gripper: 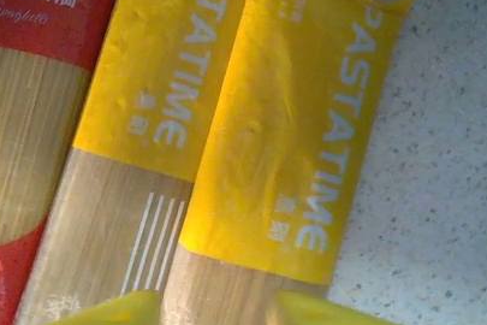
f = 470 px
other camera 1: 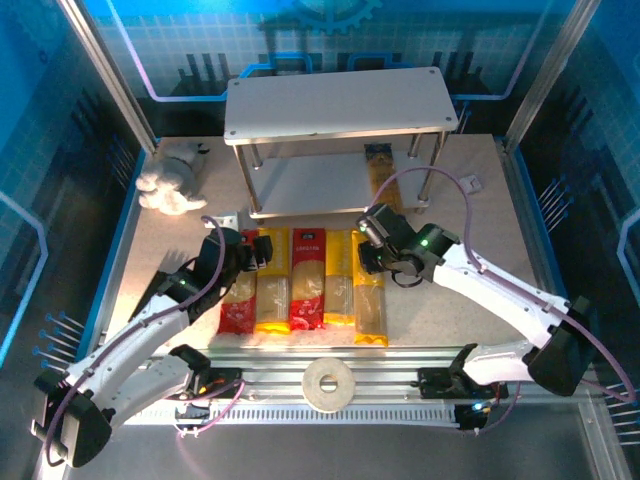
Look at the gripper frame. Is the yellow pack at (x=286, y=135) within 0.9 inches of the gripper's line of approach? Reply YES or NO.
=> NO
